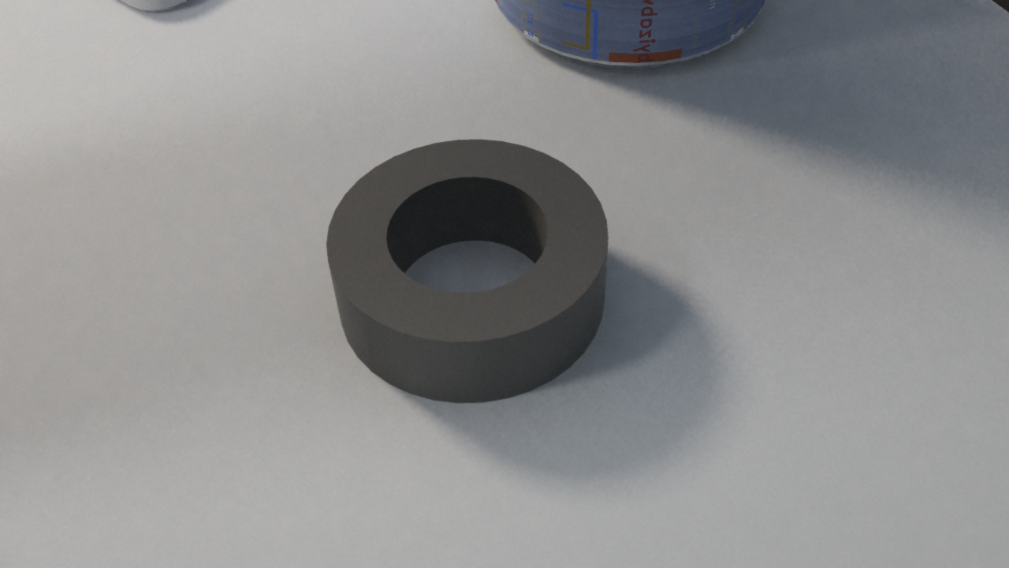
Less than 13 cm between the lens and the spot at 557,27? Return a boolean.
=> false
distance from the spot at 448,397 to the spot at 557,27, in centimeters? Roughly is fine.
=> 11 cm
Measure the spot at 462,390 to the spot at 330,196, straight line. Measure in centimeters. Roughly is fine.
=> 7 cm
